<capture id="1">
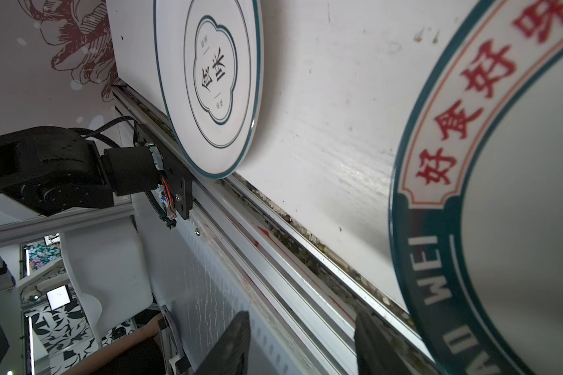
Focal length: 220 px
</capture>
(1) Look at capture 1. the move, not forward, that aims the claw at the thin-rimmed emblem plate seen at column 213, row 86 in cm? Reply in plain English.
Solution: The planar move that aligns the end effector with the thin-rimmed emblem plate seen at column 213, row 86 is 7.4 centimeters left and 7.9 centimeters up.
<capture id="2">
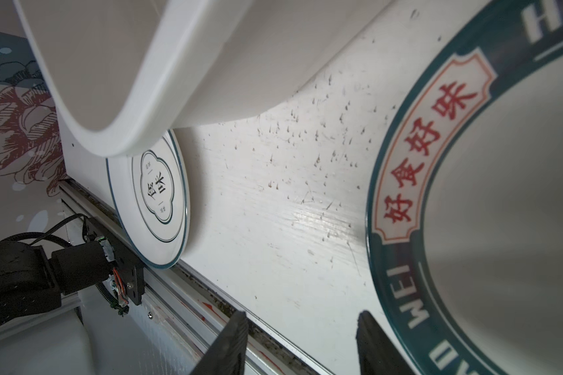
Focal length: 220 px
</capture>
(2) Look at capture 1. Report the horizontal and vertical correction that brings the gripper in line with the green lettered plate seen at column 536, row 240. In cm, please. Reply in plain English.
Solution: For the TCP to aim directly at the green lettered plate seen at column 536, row 240, the required in-plane correction is 8.0 centimeters right and 4.1 centimeters up.
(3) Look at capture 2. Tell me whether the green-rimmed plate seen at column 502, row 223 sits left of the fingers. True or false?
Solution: false
